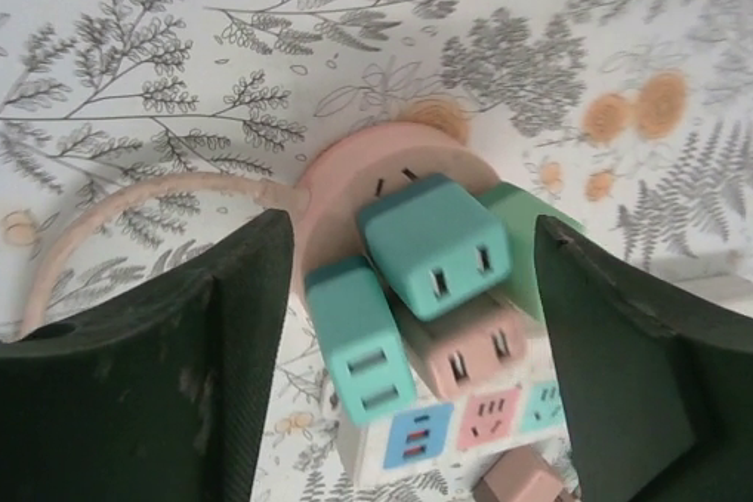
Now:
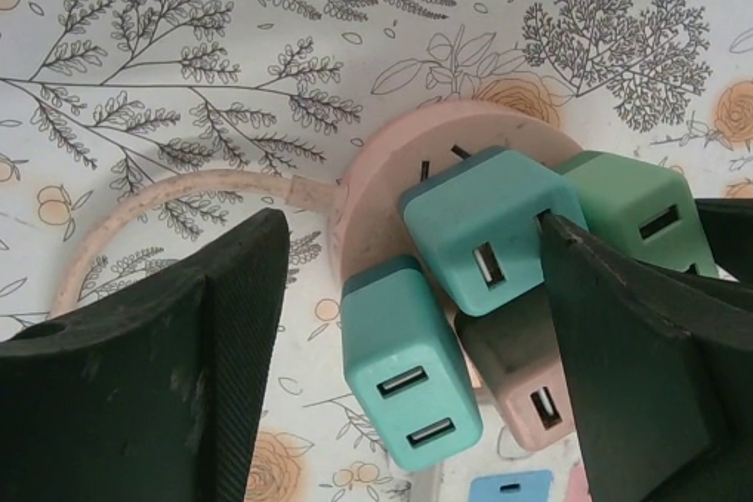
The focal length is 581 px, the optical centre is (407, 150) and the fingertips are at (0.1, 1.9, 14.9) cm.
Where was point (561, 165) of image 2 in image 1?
[485, 192]
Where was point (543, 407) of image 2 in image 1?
[456, 367]
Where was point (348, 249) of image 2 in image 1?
[310, 247]
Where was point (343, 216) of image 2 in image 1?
[306, 218]
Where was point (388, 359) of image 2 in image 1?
[359, 345]
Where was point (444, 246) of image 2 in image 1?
[407, 267]
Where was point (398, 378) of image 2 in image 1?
[363, 358]
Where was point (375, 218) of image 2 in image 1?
[334, 223]
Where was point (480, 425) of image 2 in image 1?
[415, 389]
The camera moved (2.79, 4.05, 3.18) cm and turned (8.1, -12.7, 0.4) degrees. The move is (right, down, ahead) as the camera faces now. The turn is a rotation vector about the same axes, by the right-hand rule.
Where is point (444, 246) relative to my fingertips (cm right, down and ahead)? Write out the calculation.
Match in image 1: (407, 267)
Lens distortion: small
Corrected for the turn = (407, 267) rotated by (-8.1, 12.7, -0.4) degrees = (542, 360)
Disparity in y = 360 - 246 = 114 px
Pixels from centre = 360 - 150 = 210 px
Depth = (focal length × move down - pixels from centre × move ahead) / disparity = (581 × 4.05 - 210 × 3.18) / 114 = (2353.05 - 667.8) / 114 = 1685.25 / 114 = 14.8 cm
Right of the camera = (x - centre x) × depth / focal length = (444 - 407) × 14.8 / 581 = 0.9 cm
Down from the camera = (y - centre y) × depth / focal length = (246 - 150) × 14.8 / 581 = 2.4 cm
From the fingertips = (right, down, depth) - fingertips = (0.9, 2.4, 14.8) - (0.1, 1.9, 14.9) = (0.8, 0.5, -0.1) cm
Would closing now pinch that exact spot? yes
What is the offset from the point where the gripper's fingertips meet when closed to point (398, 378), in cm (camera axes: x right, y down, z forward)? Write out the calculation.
Match in image 1: (363, 358)
Lens distortion: small
Corrected for the turn = (363, 358) rotated by (-8.1, 12.7, -0.4) degrees = (496, 459)
Disparity in x = 496 - 398 = 98 px
Pixels from centre = 496 - 407 = 89 px
Depth = (focal length × move right - pixels from centre × move ahead) / disparity = (581 × 2.79 - 89 × 3.18) / 98 = (1620.99 - 283.02) / 98 = 1337.97 / 98 = 13.7 cm
Right of the camera = (x - centre x) × depth / focal length = (398 - 407) × 13.7 / 581 = -0.2 cm
Down from the camera = (y - centre y) × depth / focal length = (378 - 150) × 13.7 / 581 = 5.4 cm
From the fingertips = (right, down, depth) - fingertips = (-0.2, 5.4, 13.7) - (0.1, 1.9, 14.9) = (-0.3, 3.5, -1.2) cm
Would closing now pinch that exact spot? maybe
